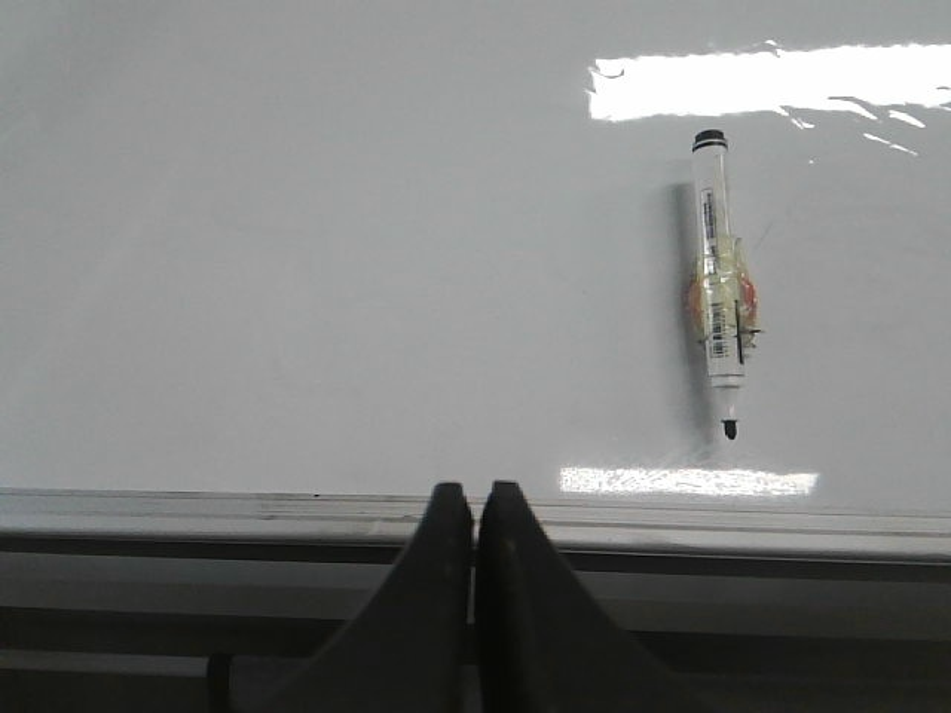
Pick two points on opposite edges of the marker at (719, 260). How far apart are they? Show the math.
Actual size ≈ 13.8 cm
Edges: (709, 129), (733, 439)
Apparent size = √((733 − 709)² + (439 − 129)²) = 311 px
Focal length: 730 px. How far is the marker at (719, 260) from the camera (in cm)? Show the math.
Depth = focal length × actual size ÷ apparent size = 730 × 13.8 ÷ 311 = 32.4 cm
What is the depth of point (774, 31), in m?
0.379
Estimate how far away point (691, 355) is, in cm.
33.3
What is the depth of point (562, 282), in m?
0.345
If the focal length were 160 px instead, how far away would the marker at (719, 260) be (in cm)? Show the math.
Depth = focal length × actual size ÷ apparent size = 160 × 13.8 ÷ 311 = 7.1 cm
